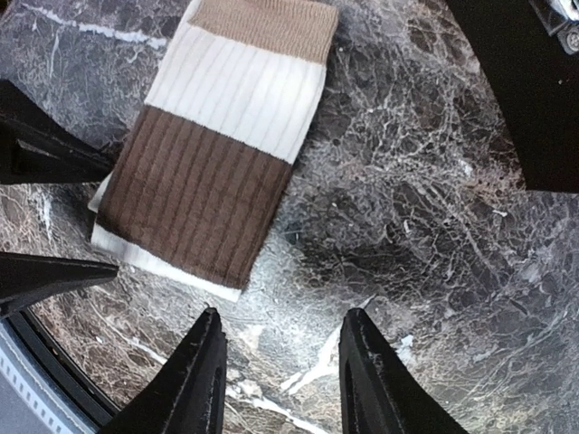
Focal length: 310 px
Query: Guess how far the surface at (127, 67) is from the lens.
A. 0.147 metres
B. 0.046 metres
C. 0.100 metres
D. 0.068 metres
Result: A. 0.147 metres
Query: What distance is the surface at (466, 227) from the camera at?
A. 0.061 metres
B. 0.128 metres
C. 0.042 metres
D. 0.088 metres
Result: B. 0.128 metres
Query: Please tell me the depth of the surface at (121, 303) as seen from the camera.
A. 0.162 metres
B. 0.229 metres
Result: A. 0.162 metres
Query: Is the surface at (282, 354) less than 0.1 metres away from where the picture was taken?
A. Yes
B. No
Result: B. No
